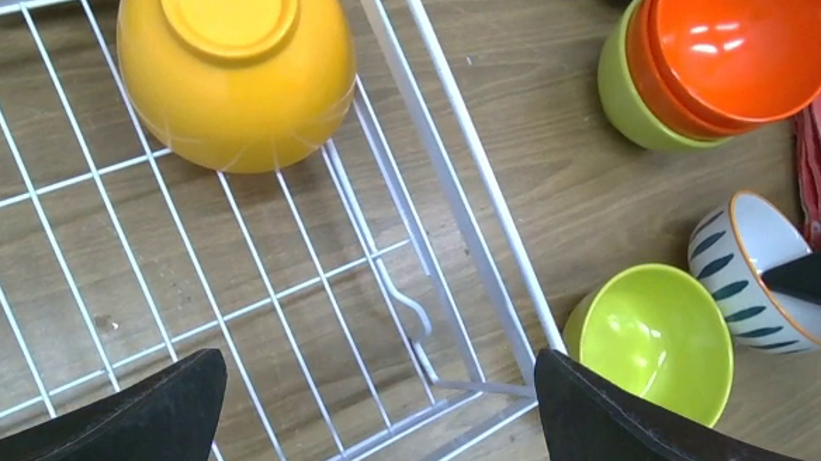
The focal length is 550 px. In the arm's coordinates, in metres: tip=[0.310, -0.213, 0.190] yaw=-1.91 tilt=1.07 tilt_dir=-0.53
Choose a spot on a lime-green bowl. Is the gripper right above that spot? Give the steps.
Lime-green bowl: at (648, 330)
Where the gripper would land: (291, 376)
Offset right in the image ≈ 0.240 m
Offset up in the image ≈ 0.030 m
Image right, in the arm's axes = (cos(yaw), sin(yaw)) = (cos(-1.91), sin(-1.91)) = (-0.333, -0.943)
Image up, in the arm's axes = (-sin(yaw), cos(yaw)) = (0.943, -0.333)
Move = offset right × image right + offset up × image up = 0.240 × (-0.333, -0.943) + 0.030 × (0.943, -0.333) = (-0.052, -0.236) m
New position = tip + move = (0.310, -0.213) + (-0.052, -0.236) = (0.258, -0.449) m
Length of the move = √((-0.052)² + (-0.236)²) = 0.242 m
Lined up (within 0.02 m)? 0.242 ≥ 0.02, so no
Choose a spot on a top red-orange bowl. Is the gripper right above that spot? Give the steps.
Top red-orange bowl: at (742, 21)
Where the gripper would land: (291, 376)
Offset right in the image ≈ 0.261 m
Offset up in the image ≈ 0.217 m
Image right, in the arm's axes = (cos(yaw), sin(yaw)) = (cos(-1.91), sin(-1.91)) = (-0.333, -0.943)
Image up, in the arm's axes = (-sin(yaw), cos(yaw)) = (0.943, -0.333)
Move = offset right × image right + offset up × image up = 0.261 × (-0.333, -0.943) + 0.217 × (0.943, -0.333) = (0.118, -0.318) m
New position = tip + move = (0.310, -0.213) + (0.118, -0.318) = (0.428, -0.531) m
Length of the move = √(0.118² + (-0.318)²) = 0.339 m
Lined up (within 0.02 m)? 0.339 ≥ 0.02, so no
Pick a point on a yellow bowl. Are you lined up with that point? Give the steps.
Yellow bowl: at (236, 49)
Where the gripper would land: (291, 376)
Offset right in the image ≈ -0.039 m
Offset up in the image ≈ 0.124 m
Image right, in the arm's axes = (cos(yaw), sin(yaw)) = (cos(-1.91), sin(-1.91)) = (-0.333, -0.943)
Image up, in the arm's axes = (-sin(yaw), cos(yaw)) = (0.943, -0.333)
Move = offset right × image right + offset up × image up = -0.039 × (-0.333, -0.943) + 0.124 × (0.943, -0.333) = (0.130, -0.005) m
New position = tip + move = (0.310, -0.213) + (0.130, -0.005) = (0.440, -0.218) m
Length of the move = √(0.130² + (-0.005)²) = 0.130 m
Lined up (within 0.02 m)? 0.130 ≥ 0.02, so no
